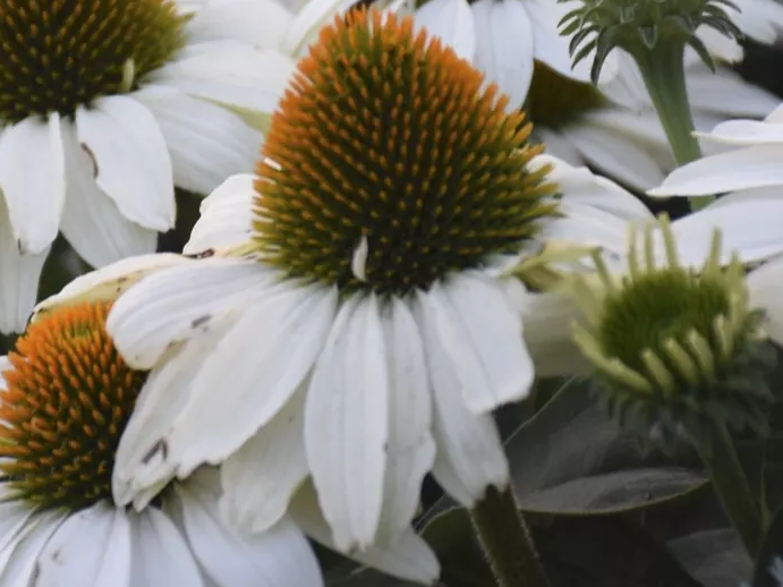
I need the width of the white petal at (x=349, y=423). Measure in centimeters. About 0.9 cm, judging by the image.
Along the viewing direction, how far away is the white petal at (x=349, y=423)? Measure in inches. Around 11.5 in.
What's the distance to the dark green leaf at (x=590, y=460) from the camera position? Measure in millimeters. Its depth is about 337 mm.
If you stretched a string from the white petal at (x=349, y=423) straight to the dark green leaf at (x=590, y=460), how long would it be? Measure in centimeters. Estimated: 5.7 cm.
